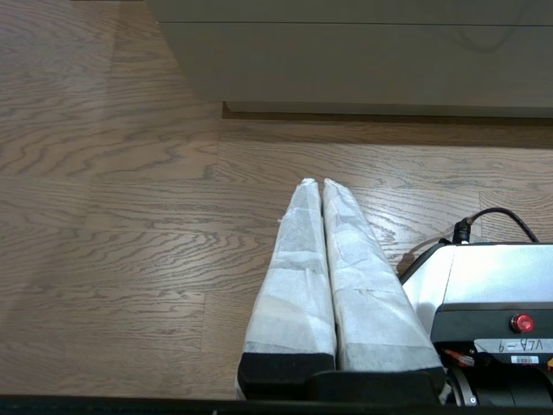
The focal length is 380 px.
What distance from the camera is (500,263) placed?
0.586 meters

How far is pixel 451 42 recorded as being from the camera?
610 millimetres

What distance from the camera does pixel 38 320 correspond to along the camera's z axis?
874mm

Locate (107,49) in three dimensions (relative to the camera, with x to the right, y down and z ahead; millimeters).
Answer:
(-459, -429, 1033)

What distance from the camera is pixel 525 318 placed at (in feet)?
1.824

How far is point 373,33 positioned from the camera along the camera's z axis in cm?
60.0

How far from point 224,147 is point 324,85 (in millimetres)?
301

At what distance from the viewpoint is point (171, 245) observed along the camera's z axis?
88.9 centimetres

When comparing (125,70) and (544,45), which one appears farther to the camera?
(125,70)

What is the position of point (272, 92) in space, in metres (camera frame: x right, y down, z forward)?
(-0.008, -0.249, 0.816)

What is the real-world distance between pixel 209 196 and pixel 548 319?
70.9 cm

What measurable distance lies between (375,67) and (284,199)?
0.344 metres

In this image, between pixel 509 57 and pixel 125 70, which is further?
pixel 125 70

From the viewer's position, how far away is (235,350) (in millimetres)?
825

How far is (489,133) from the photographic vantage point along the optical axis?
896 mm

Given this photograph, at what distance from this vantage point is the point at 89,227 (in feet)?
2.990

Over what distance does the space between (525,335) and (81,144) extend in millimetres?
1034

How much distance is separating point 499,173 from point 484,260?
1.253ft

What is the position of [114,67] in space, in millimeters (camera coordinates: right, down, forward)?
(-434, -374, 1017)

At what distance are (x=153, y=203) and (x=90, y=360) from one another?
381mm
